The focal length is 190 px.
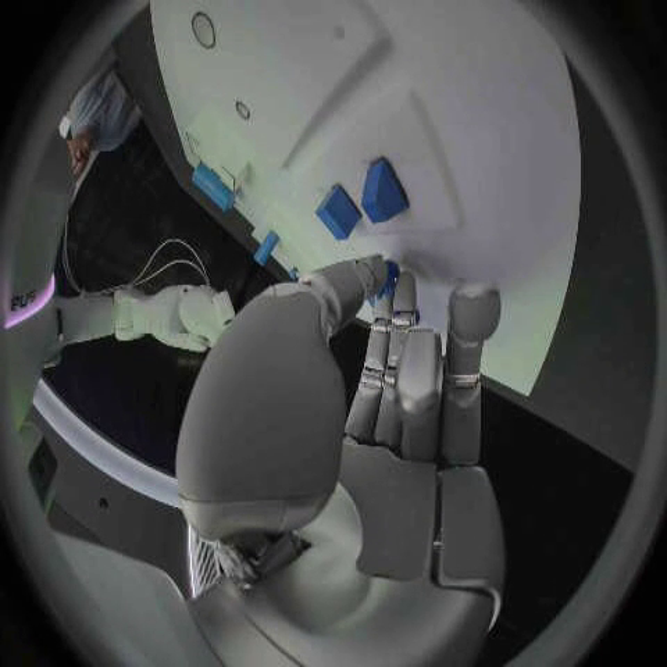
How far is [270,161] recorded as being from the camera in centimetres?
11.3

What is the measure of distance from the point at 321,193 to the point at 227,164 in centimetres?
10.1

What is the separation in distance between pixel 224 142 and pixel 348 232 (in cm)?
14.0

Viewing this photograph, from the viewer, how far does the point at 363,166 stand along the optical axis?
77 mm

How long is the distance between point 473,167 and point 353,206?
69 mm

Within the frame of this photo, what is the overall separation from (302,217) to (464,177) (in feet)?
0.47

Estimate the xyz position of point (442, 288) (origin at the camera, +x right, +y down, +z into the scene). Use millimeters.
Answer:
(78, -26, 121)

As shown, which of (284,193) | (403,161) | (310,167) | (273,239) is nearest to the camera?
(403,161)

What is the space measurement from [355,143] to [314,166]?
3.7 cm

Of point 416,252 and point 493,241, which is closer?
point 493,241

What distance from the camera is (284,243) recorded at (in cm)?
24.8

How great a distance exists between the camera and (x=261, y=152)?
0.350ft

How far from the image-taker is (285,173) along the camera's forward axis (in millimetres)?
123

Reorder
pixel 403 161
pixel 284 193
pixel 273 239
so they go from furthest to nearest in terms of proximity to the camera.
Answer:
pixel 273 239 > pixel 284 193 > pixel 403 161

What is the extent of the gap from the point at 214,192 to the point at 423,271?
0.24m

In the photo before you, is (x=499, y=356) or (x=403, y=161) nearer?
(x=403, y=161)

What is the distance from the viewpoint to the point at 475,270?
0.09 meters

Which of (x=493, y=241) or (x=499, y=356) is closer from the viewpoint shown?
(x=493, y=241)

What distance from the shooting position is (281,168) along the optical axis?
0.11 metres

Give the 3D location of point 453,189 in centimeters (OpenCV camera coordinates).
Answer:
(5.1, -5.0, 6.2)

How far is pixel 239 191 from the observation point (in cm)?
20.1

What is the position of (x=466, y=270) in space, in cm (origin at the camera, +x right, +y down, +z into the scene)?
(7.8, -3.0, 9.2)

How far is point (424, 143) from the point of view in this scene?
0.05 meters
